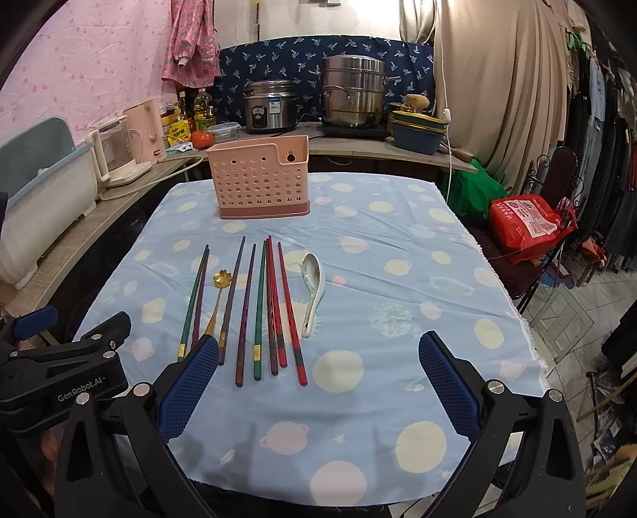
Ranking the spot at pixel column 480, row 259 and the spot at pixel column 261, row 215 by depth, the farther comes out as the spot at pixel column 261, row 215.
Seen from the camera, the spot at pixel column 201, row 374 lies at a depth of 89 mm.
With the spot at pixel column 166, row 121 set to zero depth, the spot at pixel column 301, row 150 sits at -364 mm.
